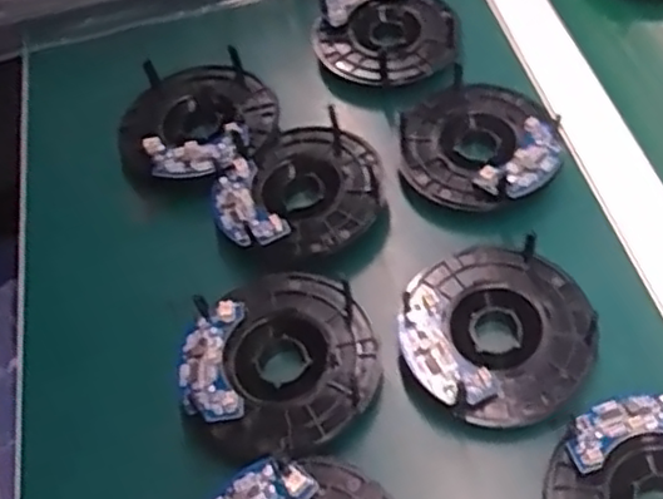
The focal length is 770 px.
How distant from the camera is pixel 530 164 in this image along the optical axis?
449 mm

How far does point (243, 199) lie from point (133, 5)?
0.211 metres

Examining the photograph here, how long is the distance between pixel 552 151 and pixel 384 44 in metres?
0.155

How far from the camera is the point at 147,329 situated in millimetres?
449

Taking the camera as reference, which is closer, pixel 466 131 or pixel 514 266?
pixel 514 266

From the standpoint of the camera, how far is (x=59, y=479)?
1.358ft

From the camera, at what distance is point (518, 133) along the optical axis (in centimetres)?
47.3

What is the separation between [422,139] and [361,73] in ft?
0.249

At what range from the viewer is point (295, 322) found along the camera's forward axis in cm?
42.2

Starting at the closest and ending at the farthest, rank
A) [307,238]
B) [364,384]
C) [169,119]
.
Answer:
[364,384] < [307,238] < [169,119]

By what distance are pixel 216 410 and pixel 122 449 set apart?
0.062m

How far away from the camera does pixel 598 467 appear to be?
0.354 meters

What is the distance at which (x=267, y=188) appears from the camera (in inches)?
18.93

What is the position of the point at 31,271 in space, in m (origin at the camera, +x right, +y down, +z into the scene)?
(-0.183, 0.013, 0.492)

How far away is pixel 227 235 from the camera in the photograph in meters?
0.449

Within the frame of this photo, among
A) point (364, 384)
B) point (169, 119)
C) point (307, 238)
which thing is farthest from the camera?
point (169, 119)

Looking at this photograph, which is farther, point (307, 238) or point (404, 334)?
point (307, 238)

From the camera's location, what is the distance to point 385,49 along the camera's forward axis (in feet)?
1.733

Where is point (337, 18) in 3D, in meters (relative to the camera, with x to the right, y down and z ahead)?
(0.004, -0.166, 0.547)

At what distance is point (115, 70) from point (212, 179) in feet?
0.578

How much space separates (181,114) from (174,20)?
10.8 cm

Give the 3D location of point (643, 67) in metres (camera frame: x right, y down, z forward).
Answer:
(0.237, -0.139, 0.562)

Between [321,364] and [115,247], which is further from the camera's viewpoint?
[115,247]
